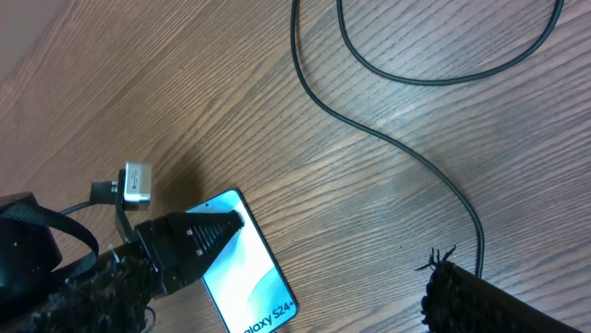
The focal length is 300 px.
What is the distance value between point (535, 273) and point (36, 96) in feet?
2.281

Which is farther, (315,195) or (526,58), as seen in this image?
(315,195)

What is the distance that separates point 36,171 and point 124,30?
0.300 m

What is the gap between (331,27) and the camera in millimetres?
297

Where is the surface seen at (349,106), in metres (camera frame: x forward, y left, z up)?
(0.298, -0.056, 0.058)

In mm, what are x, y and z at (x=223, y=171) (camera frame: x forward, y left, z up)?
(360, 84, -8)

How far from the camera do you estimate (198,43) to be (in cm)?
35.7

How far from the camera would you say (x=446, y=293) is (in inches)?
3.39

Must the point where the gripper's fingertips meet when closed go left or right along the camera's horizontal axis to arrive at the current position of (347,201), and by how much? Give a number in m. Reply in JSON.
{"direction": "right", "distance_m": 0.057}

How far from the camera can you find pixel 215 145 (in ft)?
1.183

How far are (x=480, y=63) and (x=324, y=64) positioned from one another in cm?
13.8

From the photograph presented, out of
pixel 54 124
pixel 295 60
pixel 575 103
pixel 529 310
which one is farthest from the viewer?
pixel 54 124

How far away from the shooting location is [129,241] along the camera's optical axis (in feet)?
0.886

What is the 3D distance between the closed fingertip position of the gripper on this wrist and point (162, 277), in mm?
202

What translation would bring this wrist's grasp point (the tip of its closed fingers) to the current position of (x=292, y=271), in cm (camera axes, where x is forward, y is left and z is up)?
(24.4, 0.0, -8.5)

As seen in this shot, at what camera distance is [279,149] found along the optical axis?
33.0 cm

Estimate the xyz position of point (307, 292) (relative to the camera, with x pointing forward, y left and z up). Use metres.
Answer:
(0.334, -0.017, -0.142)

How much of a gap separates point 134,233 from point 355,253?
21.4cm

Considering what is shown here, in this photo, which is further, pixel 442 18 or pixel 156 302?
pixel 156 302

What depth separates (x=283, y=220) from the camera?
13.25 inches

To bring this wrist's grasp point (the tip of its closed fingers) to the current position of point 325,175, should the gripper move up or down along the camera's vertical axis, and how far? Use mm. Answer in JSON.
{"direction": "up", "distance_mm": 24}

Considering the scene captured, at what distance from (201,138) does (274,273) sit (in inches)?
7.18

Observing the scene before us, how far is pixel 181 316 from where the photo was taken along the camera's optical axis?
0.408 m

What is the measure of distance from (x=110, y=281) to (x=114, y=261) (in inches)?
8.43

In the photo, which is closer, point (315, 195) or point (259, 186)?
point (315, 195)

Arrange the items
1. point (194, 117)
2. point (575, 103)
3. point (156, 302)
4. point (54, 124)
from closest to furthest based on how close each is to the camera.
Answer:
point (575, 103) < point (194, 117) < point (156, 302) < point (54, 124)

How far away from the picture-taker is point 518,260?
0.258 meters
